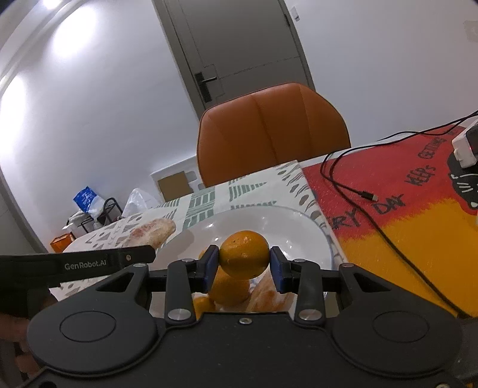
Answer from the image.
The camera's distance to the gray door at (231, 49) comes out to 1.317 meters.
